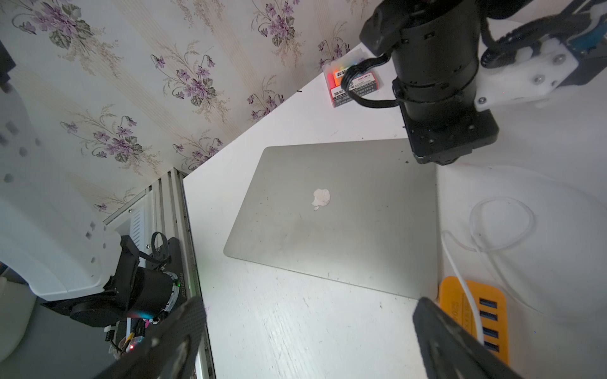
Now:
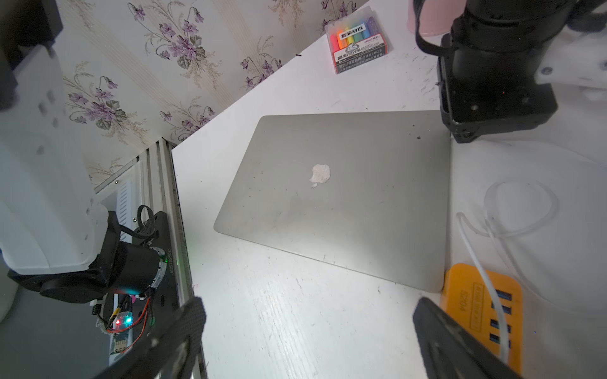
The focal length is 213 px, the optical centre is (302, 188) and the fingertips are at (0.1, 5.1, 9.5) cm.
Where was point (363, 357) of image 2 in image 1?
[369, 371]
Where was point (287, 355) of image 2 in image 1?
[297, 372]
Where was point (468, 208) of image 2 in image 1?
[456, 226]
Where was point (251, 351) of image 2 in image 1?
[262, 370]
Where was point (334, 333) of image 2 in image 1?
[340, 348]
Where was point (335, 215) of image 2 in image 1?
[336, 235]
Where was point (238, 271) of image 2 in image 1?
[247, 292]
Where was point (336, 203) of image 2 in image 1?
[337, 224]
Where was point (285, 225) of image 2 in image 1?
[291, 246]
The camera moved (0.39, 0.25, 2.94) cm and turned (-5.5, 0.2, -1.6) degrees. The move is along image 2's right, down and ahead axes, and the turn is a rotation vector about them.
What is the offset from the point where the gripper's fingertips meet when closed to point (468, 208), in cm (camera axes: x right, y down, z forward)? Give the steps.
In image 1: (456, 226)
Lens distortion: small
Corrected for the turn = (456, 226) rotated by (5.5, -0.2, 1.6) degrees = (452, 209)
Parallax in x = 452 - 468 = -16 px
Pixels from centre = 452 - 302 = 150 px
Depth = (focal length * move right - pixels from centre * move ahead) / parallax = (213 * 0.39 - 150 * 2.94) / (-16) = (83.07 - 441) / (-16) = -357.93 / (-16) = 22.4 cm
Right of the camera = (x - centre x) * depth / focal length = (468 - 302) * 22.4 / 213 = 17.5 cm
Down from the camera = (y - centre y) * depth / focal length = (208 - 188) * 22.4 / 213 = 2.1 cm
From the fingertips = (right, down, depth) - fingertips = (17.5, 2.1, 22.4) - (0.1, 5.1, 9.5) = (17.4, -3.0, 12.9) cm
Would closing now pinch that exact spot? no
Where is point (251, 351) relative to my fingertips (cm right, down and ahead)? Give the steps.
In image 1: (262, 370)
Lens distortion: small
Corrected for the turn = (262, 370) rotated by (5.5, -0.2, 1.6) degrees = (260, 336)
Parallax in y = 336 - 351 = -15 px
Pixels from centre = 336 - 188 = 148 px
Depth = (focal length * move down - pixels from centre * move ahead) / parallax = (213 * 0.25 - 148 * 2.94) / (-15) = (53.25 - 435.12) / (-15) = -381.87 / (-15) = 25.5 cm
Right of the camera ≈ -6.2 cm
Down from the camera ≈ 18.2 cm
From the fingertips = (right, down, depth) - fingertips = (-6.2, 18.2, 25.5) - (0.1, 5.1, 9.5) = (-6.3, 13.1, 16.0) cm
Would closing now pinch that exact spot? no
